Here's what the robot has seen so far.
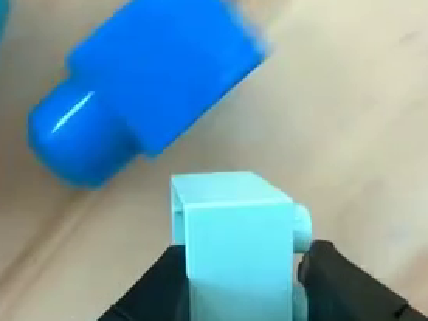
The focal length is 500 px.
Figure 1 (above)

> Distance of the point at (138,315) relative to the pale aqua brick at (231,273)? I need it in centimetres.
about 2.2 cm
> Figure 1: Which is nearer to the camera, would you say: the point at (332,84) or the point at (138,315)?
the point at (138,315)
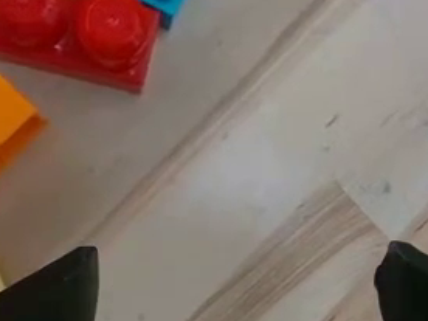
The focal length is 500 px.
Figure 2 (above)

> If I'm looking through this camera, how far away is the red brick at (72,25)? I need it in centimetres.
about 18.2 cm
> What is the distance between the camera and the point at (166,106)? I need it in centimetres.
about 21.7 cm
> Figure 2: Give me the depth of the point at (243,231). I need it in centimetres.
about 21.9 cm
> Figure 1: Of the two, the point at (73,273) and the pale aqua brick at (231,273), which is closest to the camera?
the pale aqua brick at (231,273)
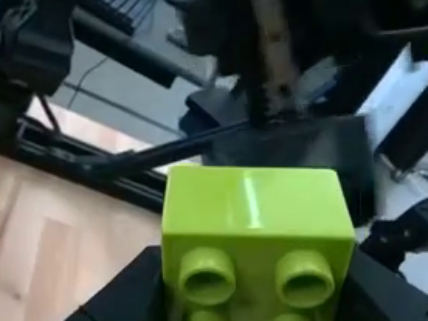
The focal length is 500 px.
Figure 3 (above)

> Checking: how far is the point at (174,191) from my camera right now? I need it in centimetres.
about 8.8 cm
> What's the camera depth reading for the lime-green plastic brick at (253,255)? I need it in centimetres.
about 8.1 cm
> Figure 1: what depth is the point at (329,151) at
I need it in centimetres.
about 16.2 cm
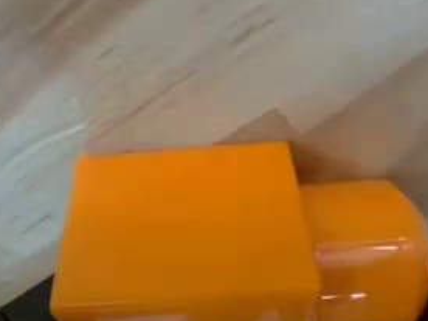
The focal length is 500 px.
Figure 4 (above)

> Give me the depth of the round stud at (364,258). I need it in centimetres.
about 7.7 cm
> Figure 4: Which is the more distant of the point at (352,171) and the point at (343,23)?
the point at (352,171)
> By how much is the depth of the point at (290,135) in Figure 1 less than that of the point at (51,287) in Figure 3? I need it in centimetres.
30.9 cm
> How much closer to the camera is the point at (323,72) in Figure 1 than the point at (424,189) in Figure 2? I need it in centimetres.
7.5 cm
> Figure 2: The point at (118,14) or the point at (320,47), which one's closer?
the point at (118,14)
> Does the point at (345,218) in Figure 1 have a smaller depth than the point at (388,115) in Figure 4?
no
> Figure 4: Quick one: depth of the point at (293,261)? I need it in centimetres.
about 7.2 cm
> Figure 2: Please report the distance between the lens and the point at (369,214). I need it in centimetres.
about 23.0 cm
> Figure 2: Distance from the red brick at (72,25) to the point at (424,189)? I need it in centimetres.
about 16.9 cm
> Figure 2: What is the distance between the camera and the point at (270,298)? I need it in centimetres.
about 22.0 cm
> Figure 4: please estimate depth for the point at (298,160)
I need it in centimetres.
about 9.2 cm
